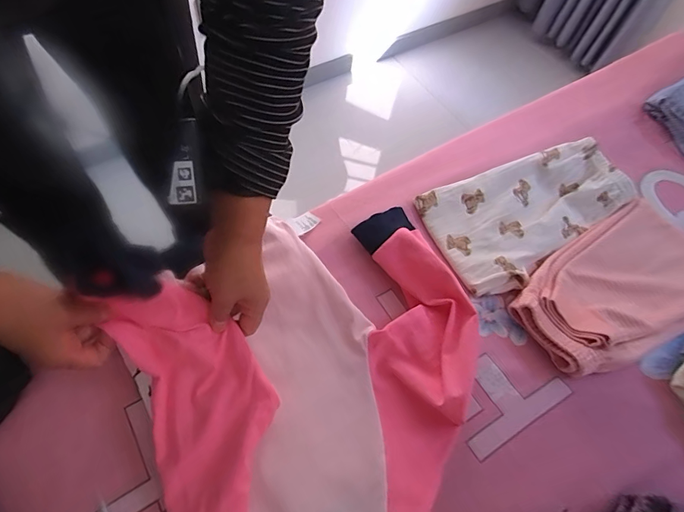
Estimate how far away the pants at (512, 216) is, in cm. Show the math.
Opposite edges: (440, 252), (633, 183)
True size ≈ 26.2 cm
Apparent size = √((633 − 440)² + (252 − 183)²) = 205 px
Focal length ≈ 410 px
Distance = focal length × true size / apparent size = 410 × 26.2 / 205 = 52.4 cm
